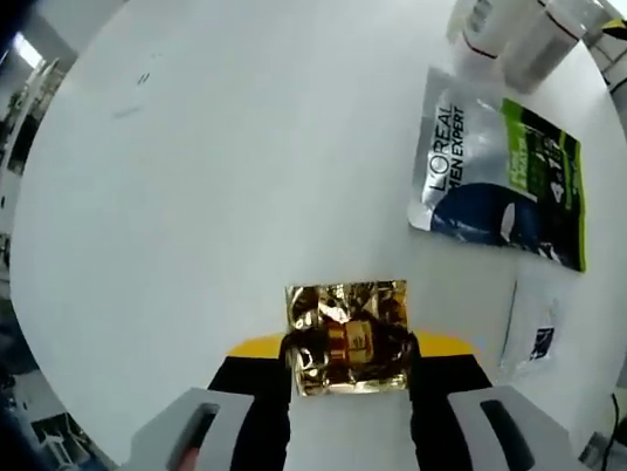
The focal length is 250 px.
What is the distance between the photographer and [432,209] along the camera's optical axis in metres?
0.124

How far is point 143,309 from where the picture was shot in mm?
141

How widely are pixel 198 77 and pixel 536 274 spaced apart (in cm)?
29.6

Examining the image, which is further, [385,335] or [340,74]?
[340,74]

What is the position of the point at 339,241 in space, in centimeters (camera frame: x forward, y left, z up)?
(13.0, -1.4, -0.3)

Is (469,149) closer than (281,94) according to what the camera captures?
Yes

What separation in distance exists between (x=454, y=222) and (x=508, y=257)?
0.044 meters

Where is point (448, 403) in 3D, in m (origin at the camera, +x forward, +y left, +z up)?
(0.049, -0.035, -0.047)

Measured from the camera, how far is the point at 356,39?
14.9 centimetres

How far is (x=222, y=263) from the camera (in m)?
0.137

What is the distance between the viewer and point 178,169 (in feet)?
0.494

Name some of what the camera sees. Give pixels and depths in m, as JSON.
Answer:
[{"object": "crinkled gold foil sachet", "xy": [342, 306], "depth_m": 0.123}, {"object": "small white sachet", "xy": [531, 334], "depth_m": 0.105}, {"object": "white round table", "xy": [236, 152], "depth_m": 0.145}]

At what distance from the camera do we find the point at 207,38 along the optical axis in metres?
0.173

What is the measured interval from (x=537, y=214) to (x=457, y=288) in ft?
0.259

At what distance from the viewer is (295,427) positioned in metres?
0.118

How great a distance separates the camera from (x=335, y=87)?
144 millimetres

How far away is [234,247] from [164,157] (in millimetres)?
95
